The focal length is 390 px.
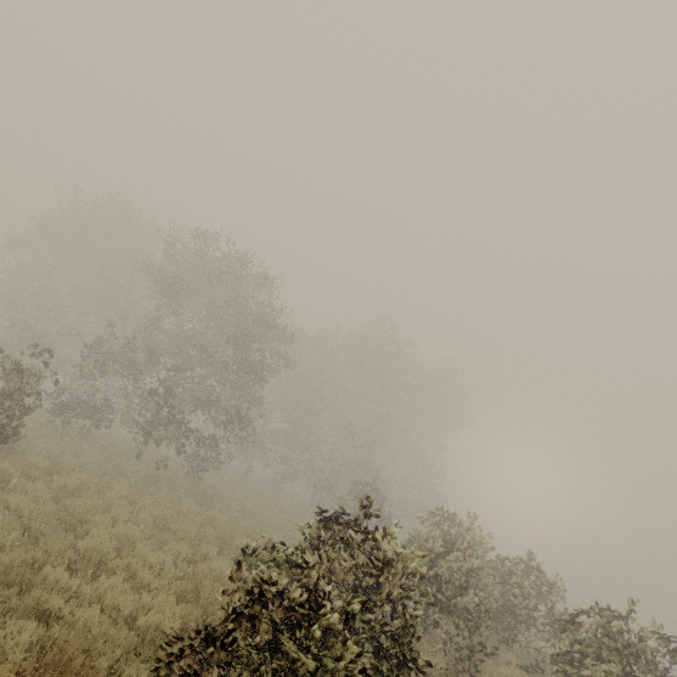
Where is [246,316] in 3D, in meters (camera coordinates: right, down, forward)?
(-4.56, -1.05, 19.15)

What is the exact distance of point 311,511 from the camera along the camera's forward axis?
28152 millimetres

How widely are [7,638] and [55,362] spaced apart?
28.4 meters

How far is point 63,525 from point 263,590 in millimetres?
6440

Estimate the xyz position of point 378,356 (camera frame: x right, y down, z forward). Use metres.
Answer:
(3.49, 1.64, 33.97)

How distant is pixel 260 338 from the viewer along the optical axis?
61.6ft

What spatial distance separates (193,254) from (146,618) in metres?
16.1

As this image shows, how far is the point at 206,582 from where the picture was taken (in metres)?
7.03

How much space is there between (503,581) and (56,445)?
53.3 ft

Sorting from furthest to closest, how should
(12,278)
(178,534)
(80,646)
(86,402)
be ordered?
(12,278) > (86,402) > (178,534) > (80,646)

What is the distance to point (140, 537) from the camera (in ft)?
30.2

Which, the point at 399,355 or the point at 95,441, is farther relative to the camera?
the point at 399,355

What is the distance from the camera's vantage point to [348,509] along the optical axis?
2055 centimetres

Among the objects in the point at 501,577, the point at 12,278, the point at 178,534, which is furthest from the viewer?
the point at 12,278

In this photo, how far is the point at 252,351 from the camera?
18173 mm

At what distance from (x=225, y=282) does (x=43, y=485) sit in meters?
12.8

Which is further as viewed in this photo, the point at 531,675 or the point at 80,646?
the point at 531,675

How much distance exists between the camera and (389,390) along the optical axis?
105 feet

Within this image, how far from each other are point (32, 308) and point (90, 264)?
16.8 feet

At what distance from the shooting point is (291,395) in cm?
3138

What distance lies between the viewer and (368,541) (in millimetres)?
4965

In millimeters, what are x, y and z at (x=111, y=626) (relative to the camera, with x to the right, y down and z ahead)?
(-2770, 3516, 4728)

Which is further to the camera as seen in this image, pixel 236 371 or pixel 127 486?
pixel 236 371
